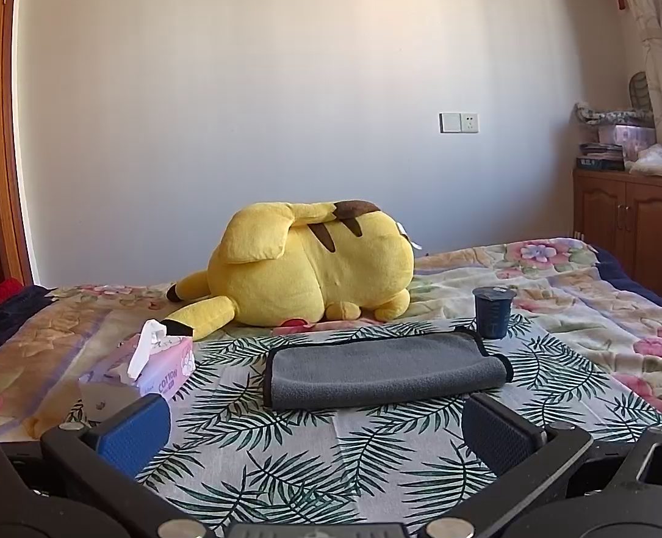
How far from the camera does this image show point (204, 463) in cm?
37.3

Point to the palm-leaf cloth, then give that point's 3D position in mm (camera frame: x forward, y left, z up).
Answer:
(315, 455), at (394, 14, -172)

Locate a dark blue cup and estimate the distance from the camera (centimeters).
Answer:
(493,311), 63.3 centimeters

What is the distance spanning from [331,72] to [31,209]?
1406 millimetres

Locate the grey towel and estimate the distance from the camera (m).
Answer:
[385,369], 0.543 m

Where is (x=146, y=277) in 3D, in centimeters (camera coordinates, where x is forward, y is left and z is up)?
(180.3, 77.3, -3.0)

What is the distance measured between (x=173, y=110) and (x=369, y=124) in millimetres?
781

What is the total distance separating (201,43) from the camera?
1.602 m

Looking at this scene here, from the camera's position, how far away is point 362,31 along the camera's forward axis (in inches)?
65.20

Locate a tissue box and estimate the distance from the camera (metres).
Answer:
(159, 367), 0.484 metres

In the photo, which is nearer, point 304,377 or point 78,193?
point 304,377

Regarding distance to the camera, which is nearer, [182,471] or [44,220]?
[182,471]

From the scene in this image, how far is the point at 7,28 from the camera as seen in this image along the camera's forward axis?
4.564 feet

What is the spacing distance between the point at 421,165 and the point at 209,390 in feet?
4.869

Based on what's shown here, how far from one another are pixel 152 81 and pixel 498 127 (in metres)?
1.439

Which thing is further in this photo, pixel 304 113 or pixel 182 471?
pixel 304 113

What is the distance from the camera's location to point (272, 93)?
5.520ft

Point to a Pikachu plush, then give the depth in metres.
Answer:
(315, 267), 0.806 metres

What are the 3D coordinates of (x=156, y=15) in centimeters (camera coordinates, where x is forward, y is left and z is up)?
(155.0, 70.1, 104.5)

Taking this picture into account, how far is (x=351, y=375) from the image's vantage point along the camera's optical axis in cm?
52.9

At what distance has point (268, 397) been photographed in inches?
18.72

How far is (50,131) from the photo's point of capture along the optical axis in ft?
5.261
